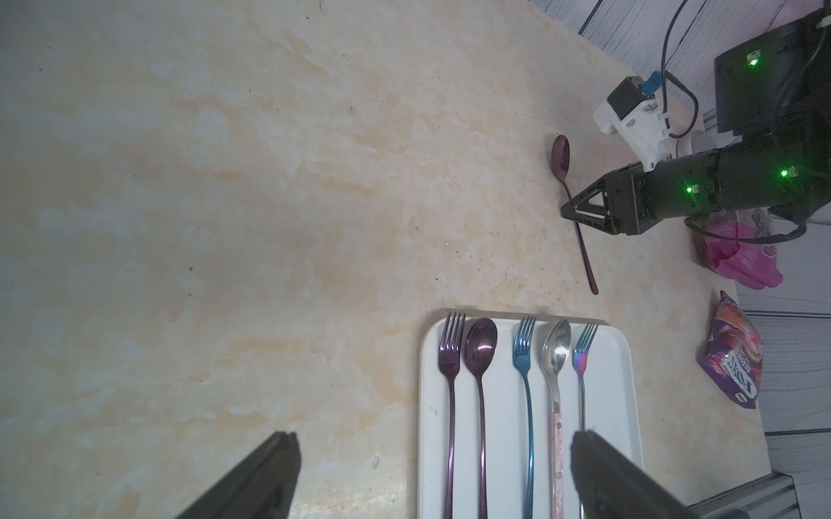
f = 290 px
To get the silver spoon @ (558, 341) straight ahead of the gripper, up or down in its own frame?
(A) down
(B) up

A

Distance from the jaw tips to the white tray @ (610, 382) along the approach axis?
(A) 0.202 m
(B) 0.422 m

A

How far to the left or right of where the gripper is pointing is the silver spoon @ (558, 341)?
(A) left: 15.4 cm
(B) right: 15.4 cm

B

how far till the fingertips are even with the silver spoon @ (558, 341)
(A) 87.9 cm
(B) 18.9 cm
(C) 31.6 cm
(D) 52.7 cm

B

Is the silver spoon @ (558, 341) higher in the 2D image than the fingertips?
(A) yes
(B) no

A

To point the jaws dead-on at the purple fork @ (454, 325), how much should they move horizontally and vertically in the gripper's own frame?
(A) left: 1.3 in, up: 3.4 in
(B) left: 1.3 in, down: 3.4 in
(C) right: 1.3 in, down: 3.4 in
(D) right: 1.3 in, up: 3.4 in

C

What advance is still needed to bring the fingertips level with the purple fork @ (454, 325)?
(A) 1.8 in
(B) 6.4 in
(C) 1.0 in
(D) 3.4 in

B

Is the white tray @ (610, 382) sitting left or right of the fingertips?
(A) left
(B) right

B

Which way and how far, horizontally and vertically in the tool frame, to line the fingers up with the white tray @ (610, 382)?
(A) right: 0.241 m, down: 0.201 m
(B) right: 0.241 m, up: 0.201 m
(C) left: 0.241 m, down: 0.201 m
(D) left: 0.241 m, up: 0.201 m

A

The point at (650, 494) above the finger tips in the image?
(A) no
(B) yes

A

